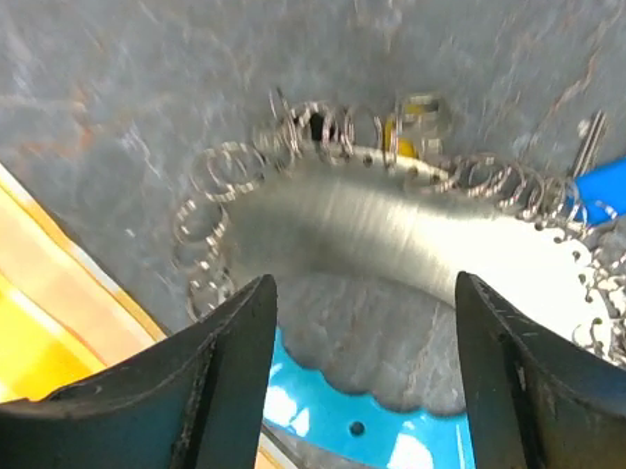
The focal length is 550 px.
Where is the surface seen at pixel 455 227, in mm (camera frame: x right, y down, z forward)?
(60, -3, 224)

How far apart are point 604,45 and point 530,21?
34mm

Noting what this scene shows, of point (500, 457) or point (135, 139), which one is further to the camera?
point (135, 139)

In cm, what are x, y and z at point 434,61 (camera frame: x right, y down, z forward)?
(5.3, -7.5, 23.0)

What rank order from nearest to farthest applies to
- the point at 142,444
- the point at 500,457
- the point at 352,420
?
the point at 142,444, the point at 500,457, the point at 352,420

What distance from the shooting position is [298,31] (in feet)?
0.77

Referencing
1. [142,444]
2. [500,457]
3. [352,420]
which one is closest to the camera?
[142,444]

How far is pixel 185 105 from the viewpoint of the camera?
0.24 metres

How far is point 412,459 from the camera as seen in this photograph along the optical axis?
0.720 feet

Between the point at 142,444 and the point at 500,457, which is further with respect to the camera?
the point at 500,457

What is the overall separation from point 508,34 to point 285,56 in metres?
0.10

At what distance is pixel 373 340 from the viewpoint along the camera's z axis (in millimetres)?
225

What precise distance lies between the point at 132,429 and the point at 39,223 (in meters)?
0.20

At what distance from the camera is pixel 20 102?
0.795 feet

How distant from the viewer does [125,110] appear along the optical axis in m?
0.24

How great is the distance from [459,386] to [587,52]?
15.5 centimetres

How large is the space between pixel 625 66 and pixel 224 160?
0.18 metres

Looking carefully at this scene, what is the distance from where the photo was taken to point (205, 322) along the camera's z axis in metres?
0.11

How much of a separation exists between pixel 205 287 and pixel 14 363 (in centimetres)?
7.9

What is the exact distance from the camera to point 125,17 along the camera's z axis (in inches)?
9.51

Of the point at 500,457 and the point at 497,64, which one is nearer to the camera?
the point at 500,457

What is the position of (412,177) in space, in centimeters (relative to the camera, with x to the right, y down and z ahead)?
(4.2, -2.4, 22.7)

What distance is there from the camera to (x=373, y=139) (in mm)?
229
